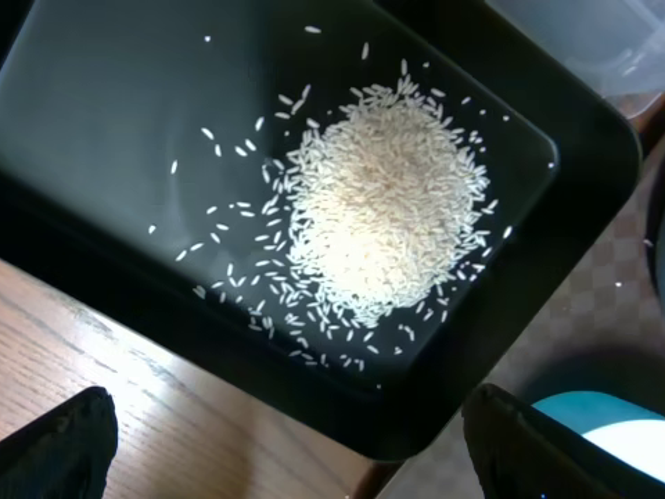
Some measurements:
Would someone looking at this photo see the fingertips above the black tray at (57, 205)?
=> No.
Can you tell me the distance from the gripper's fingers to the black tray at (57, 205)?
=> 0.171 meters.
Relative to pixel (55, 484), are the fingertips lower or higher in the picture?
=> Higher.
